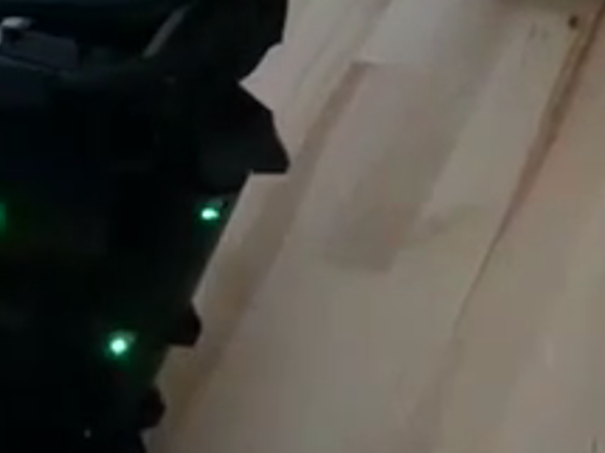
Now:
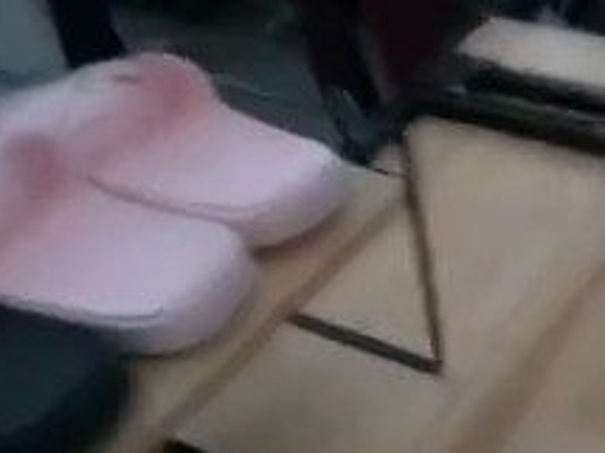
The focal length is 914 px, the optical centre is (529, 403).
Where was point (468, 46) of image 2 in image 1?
out of view
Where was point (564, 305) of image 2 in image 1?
[310, 124]
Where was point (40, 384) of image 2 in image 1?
out of view
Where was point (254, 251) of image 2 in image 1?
out of view
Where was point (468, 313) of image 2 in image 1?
hidden
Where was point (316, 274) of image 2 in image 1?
out of view
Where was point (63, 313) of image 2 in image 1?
out of view
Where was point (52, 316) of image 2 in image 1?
out of view
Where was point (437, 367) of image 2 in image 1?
hidden
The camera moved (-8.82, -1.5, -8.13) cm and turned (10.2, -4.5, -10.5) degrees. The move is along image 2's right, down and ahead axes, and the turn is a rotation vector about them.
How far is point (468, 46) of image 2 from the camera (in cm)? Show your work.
In image 1: out of view, so can't triangulate
Estimated depth ≈ 92.6 cm
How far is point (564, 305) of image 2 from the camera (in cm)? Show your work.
In image 1: (310, 124)
Lens distortion: small
With the camera's turn undone = (310, 124) rotated by (-10.2, 4.5, 10.5) degrees = (428, 270)
Disparity in x = 428 - 564 = -136 px
Pixels from centre = 428 - 529 = -101 px
Depth = (focal length · move right - pixels from centre · move ahead) / disparity = (914 · (-8.82) - (-101) · (-8.13)) / (-136) = (-8061.48 - 821.13) / (-136) = -8882.61 / (-136) = 65.3 cm
